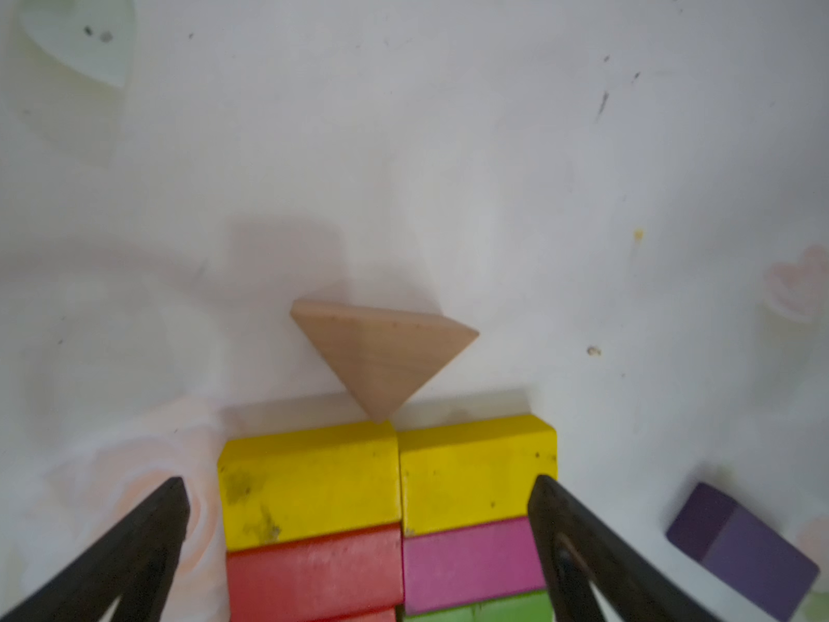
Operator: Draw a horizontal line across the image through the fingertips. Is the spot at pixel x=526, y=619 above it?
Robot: No.
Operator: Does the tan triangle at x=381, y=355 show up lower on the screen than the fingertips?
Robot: No.
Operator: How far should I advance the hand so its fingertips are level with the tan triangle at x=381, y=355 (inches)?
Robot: 0.9 in.
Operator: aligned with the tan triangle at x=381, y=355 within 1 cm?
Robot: No.
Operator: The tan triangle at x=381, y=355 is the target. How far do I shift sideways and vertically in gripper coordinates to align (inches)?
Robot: Right: 0.2 in, up: 1.1 in.
